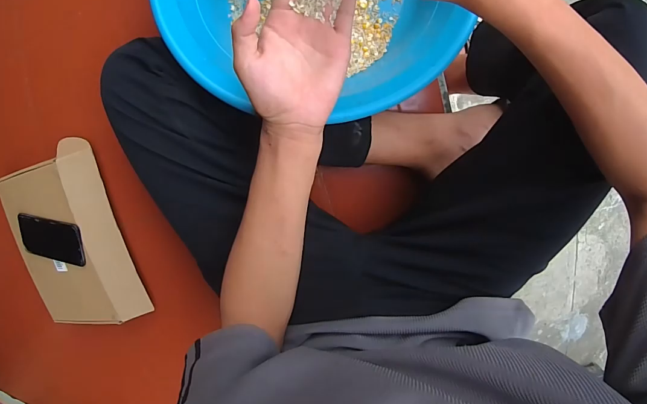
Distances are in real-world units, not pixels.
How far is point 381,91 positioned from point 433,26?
0.377ft

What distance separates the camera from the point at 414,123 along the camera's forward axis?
464 mm

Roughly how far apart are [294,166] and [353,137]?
12.6cm

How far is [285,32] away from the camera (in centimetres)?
31.2

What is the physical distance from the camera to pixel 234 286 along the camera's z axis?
393 mm

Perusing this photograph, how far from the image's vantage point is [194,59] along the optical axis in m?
0.37

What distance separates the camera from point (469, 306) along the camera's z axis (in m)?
0.40

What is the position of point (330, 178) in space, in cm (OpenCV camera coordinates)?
(1.1, -3.5, 55.3)

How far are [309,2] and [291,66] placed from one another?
0.200ft

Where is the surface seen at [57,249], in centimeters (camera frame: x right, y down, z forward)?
(-45.6, 9.8, 51.5)

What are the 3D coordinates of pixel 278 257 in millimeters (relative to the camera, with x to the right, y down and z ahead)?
(-47, 58, 381)

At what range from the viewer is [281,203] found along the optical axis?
363 millimetres

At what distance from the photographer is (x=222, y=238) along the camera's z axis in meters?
0.45

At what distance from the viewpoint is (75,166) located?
487 mm

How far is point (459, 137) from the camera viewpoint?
0.46 m

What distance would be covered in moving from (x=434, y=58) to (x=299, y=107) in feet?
0.52
